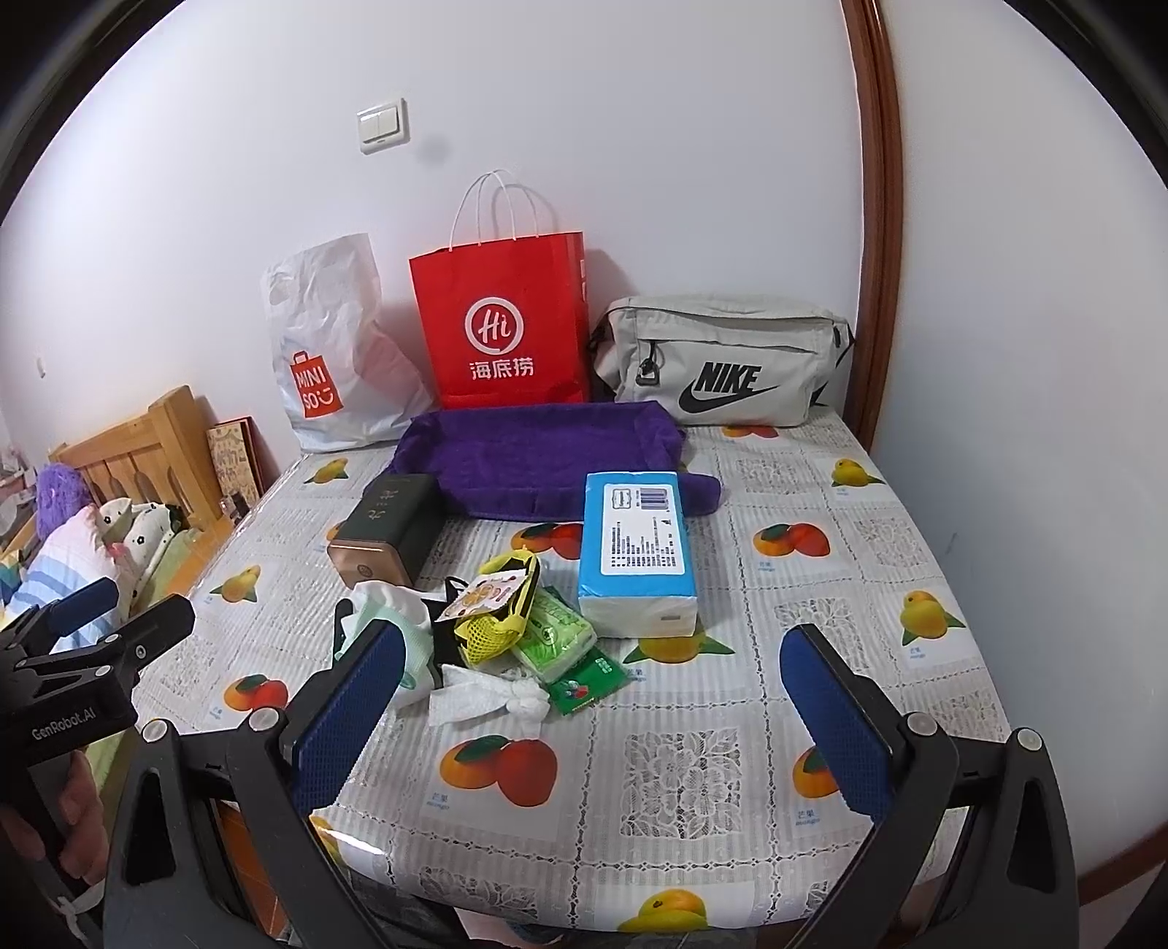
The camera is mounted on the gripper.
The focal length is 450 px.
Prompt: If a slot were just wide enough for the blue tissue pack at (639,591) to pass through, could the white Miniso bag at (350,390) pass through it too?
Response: no

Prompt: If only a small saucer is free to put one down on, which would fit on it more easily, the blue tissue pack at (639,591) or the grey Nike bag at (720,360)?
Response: the blue tissue pack

